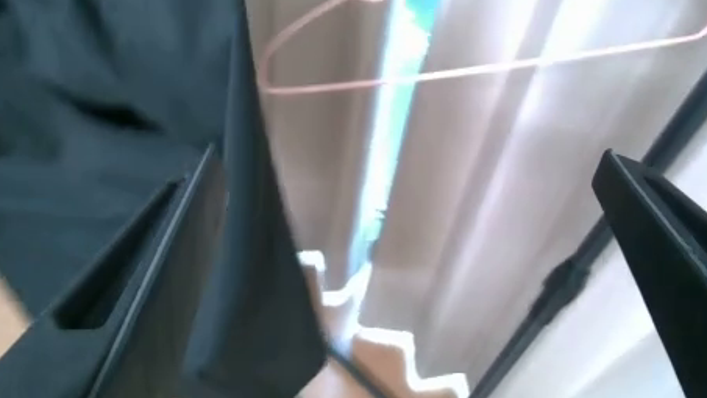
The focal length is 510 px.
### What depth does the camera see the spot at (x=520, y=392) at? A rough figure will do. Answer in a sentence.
It's about 1.02 meters away.

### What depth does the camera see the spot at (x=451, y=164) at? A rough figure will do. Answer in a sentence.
It's about 0.86 meters away.

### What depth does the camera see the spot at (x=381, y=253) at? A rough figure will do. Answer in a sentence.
It's about 1.07 meters away.

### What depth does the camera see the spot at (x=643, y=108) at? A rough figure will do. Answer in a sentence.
It's about 0.58 meters away.

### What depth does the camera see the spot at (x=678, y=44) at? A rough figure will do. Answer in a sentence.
It's about 0.51 meters away.

